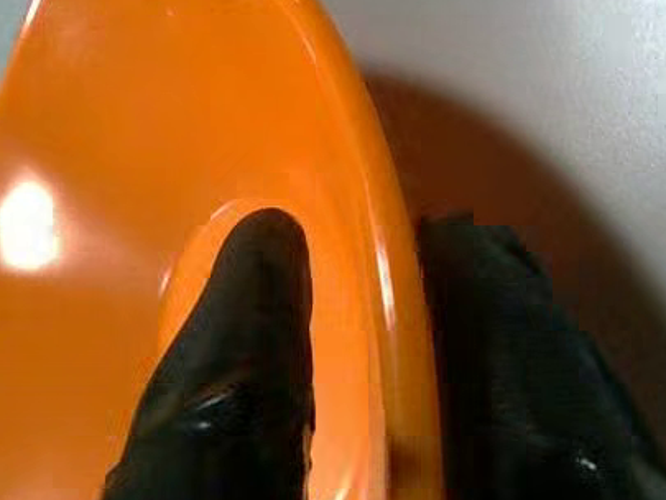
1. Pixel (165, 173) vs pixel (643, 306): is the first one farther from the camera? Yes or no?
yes
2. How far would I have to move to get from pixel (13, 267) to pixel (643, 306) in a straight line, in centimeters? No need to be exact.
about 19 cm
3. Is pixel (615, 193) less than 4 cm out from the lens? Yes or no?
no
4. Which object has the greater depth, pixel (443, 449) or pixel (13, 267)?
pixel (13, 267)
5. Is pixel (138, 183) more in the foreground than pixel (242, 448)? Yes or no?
no
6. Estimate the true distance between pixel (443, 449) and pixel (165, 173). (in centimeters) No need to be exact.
about 14 cm
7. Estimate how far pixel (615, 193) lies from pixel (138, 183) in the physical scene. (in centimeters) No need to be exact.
about 14 cm
